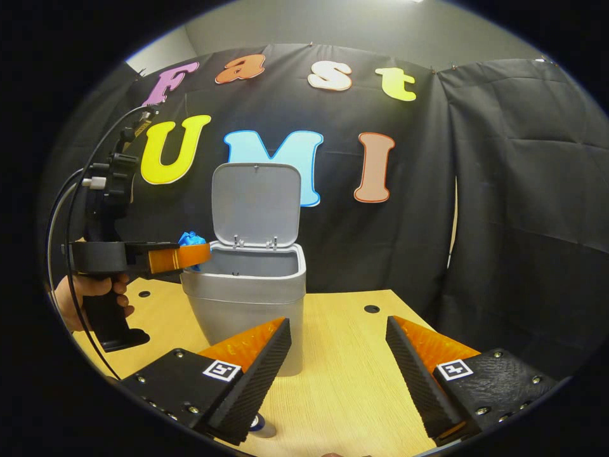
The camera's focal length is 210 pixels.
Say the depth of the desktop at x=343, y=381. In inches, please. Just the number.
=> 11.0
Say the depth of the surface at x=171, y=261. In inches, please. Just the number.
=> 7.8
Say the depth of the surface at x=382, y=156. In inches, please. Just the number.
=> 26.1
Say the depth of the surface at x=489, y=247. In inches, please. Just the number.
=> 18.8
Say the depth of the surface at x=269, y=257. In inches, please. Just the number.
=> 17.8
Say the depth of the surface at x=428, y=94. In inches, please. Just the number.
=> 24.1
